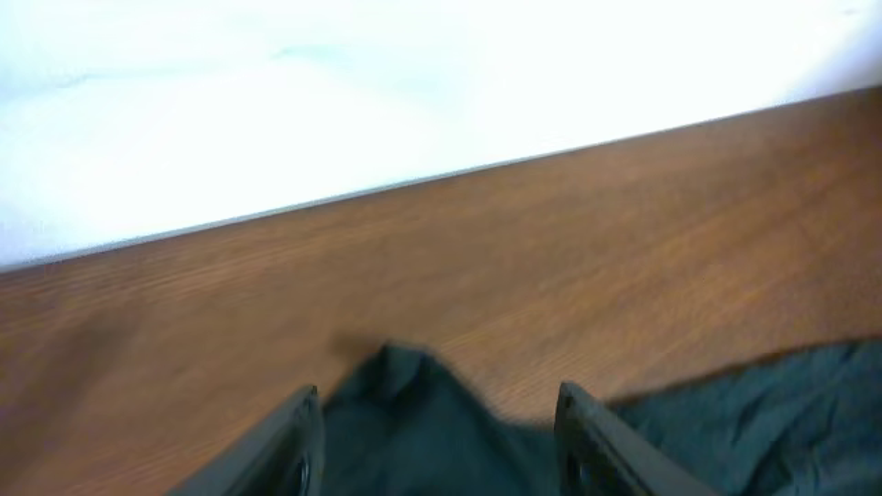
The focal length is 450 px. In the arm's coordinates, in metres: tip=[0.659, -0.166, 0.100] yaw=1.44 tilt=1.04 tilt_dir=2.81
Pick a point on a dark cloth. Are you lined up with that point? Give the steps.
Dark cloth: pixel (769, 429)
Spot straight below the gripper: (355, 457)
Error right in the image: about 0.231 m
Error up in the image: about 0.024 m
Image right, in the arm's axes = (cos(yaw), sin(yaw)) = (cos(1.44), sin(1.44)) = (0.130, 0.991)
Image up, in the arm's axes = (-sin(yaw), cos(yaw)) = (-0.991, 0.130)
Move = error right * image right + error up * image up = 0.231 * (0.130, 0.991) + 0.024 * (-0.991, 0.130) = (0.006, 0.232) m
New position = tip + move = (0.659, -0.166) + (0.006, 0.232) = (0.665, 0.066) m
Distance to move = sqrt(0.006^2 + 0.232^2) = 0.232 m
Lined up (within 0.02 m)? 0.232 >= 0.02, so no
